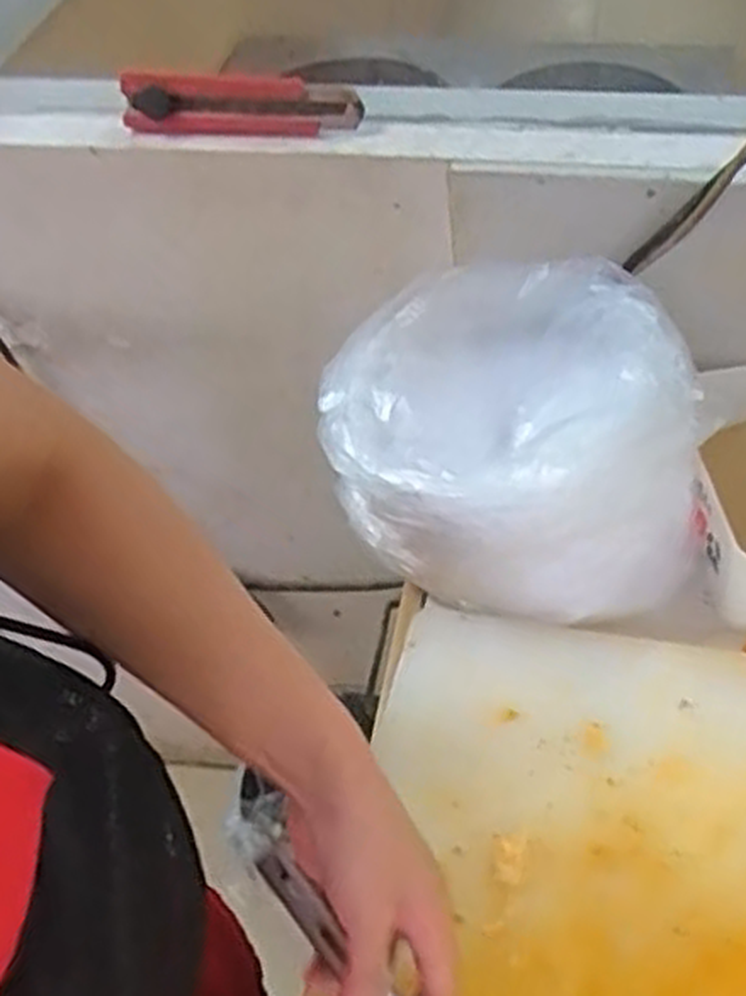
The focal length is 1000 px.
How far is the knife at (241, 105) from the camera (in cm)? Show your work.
Edge pixels: (126, 102), (363, 109)
Real size across the view ≈ 16.5 cm
Size in the image = √((363 - 126)² + (109 - 102)²) = 237 px
Depth = focal length × real size / size in the image = 1000 × 16.5 / 237 = 69.6 cm
